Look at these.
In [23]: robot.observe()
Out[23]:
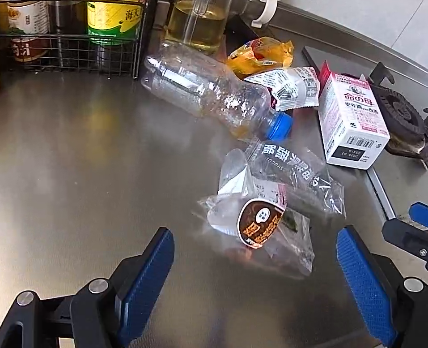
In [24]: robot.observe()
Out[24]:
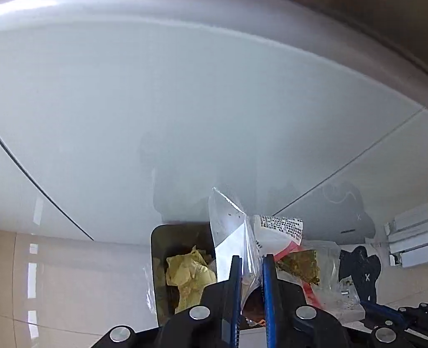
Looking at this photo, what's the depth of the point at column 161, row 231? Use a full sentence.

The point at column 161, row 231 lies at roughly 17 inches from the camera.

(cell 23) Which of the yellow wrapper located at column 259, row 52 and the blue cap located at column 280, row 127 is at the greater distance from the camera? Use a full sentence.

Between the yellow wrapper located at column 259, row 52 and the blue cap located at column 280, row 127, the more distant from the lens is the yellow wrapper.

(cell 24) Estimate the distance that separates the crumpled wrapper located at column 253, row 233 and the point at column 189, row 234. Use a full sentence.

In the real scene, the crumpled wrapper located at column 253, row 233 and the point at column 189, row 234 are separated by 15 inches, point to point.

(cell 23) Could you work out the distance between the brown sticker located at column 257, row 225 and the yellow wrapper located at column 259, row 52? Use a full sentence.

As the crow flies, the brown sticker located at column 257, row 225 to the yellow wrapper located at column 259, row 52 is 8 inches.

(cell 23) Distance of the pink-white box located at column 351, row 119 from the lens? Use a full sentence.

In camera coordinates, the pink-white box located at column 351, row 119 has a depth of 10 inches.

